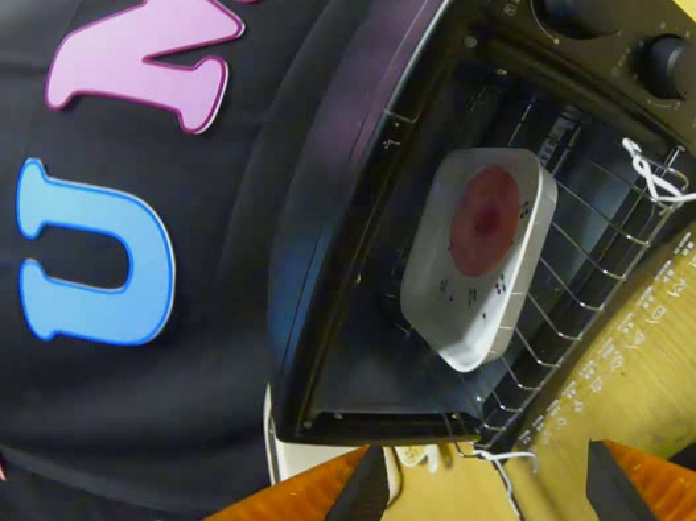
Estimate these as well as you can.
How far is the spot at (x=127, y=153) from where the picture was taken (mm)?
560

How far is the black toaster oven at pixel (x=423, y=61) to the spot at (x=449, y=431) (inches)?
9.6

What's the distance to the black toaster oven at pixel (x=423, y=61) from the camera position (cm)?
13.9

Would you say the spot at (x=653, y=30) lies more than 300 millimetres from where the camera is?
No

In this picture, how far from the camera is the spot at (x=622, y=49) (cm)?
14.0

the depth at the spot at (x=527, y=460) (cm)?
28.0

